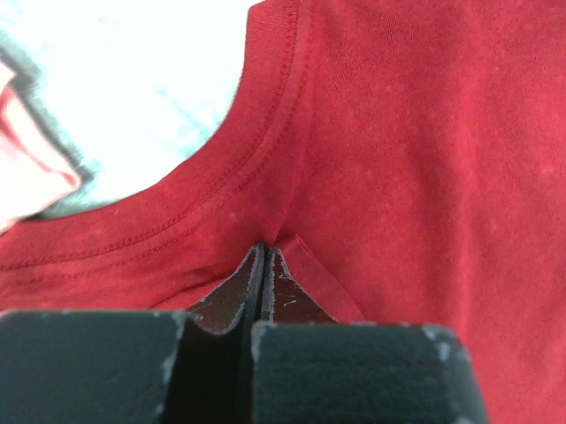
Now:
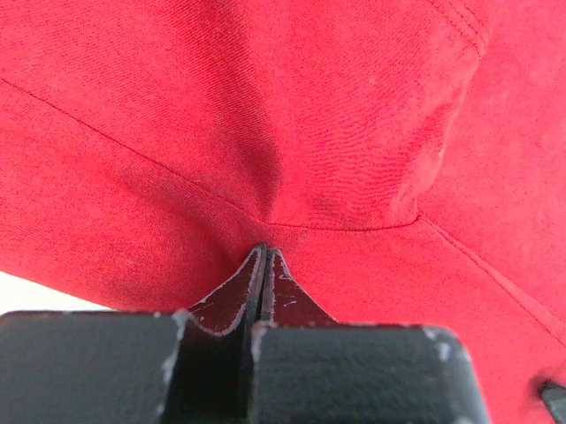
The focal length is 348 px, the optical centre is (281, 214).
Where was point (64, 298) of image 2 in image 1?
out of view
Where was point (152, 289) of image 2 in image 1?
moved
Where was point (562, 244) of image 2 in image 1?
out of view
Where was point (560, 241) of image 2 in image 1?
out of view
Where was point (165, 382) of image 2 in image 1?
on the gripper
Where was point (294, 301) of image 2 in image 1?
on the gripper
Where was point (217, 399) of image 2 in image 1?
on the gripper
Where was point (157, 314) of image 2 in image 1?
on the gripper
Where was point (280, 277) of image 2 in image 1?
on the gripper
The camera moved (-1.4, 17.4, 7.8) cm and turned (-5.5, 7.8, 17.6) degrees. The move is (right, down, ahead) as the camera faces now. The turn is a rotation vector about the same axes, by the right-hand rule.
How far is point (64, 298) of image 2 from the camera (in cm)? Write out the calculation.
Match in image 1: out of view, so can't triangulate
Depth ≈ 13.3 cm
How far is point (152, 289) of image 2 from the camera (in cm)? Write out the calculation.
Match in image 1: it moved, so can't triangulate
Depth ≈ 14.2 cm
